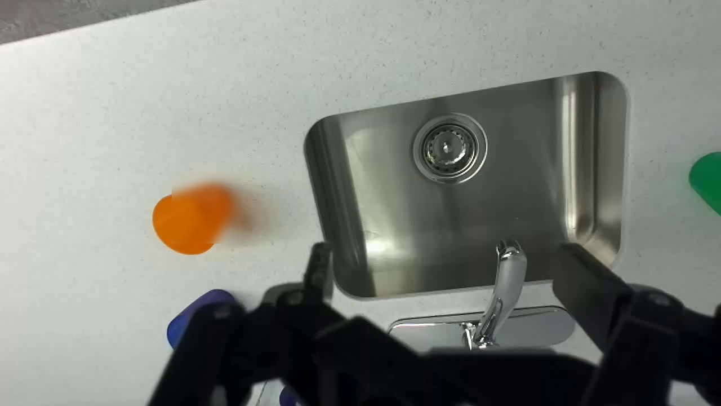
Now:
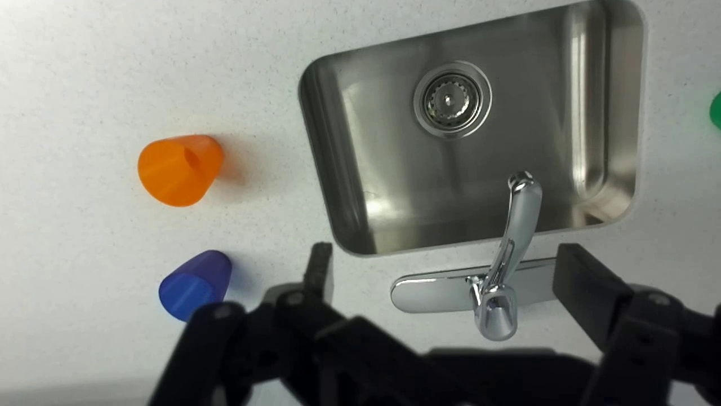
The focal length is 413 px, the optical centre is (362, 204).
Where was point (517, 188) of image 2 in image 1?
[504, 256]
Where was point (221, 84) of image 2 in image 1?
[232, 138]
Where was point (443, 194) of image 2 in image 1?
[440, 236]
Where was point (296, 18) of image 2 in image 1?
[303, 82]
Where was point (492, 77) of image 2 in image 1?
[487, 129]
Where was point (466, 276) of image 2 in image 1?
[460, 322]
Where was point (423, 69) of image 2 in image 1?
[423, 119]
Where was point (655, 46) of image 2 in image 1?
[638, 116]
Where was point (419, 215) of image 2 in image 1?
[419, 255]
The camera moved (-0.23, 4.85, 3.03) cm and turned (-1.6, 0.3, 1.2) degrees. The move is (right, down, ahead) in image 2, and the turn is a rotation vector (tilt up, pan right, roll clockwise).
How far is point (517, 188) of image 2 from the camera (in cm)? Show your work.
In image 1: (504, 256)
Lens distortion: small
Without the rotation = (504, 256) rotated by (1.6, -0.3, -1.2) degrees = (502, 241)
Parallax in y = 241 - 188 = 53 px
Pixels from centre = 241 - 204 = 37 px
Depth = (focal length * move down - pixels from centre * move ahead) / parallax = (413 * 4.85 - 37 * 3.03) / 53 = (2003.05 - 112.11) / 53 = 1890.94 / 53 = 35.7 cm
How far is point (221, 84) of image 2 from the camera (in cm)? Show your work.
In image 1: (232, 138)
Lens distortion: small
Without the rotation = (232, 138) rotated by (1.6, -0.3, -1.2) degrees = (228, 129)
Parallax in y = 129 - 84 = 45 px
Pixels from centre = 129 - 204 = -75 px
Depth = (focal length * move down - pixels from centre * move ahead) / parallax = (413 * 4.85 - (-75) * 3.03) / 45 = (2003.05 - (-227.25)) / 45 = 2230.3 / 45 = 49.6 cm
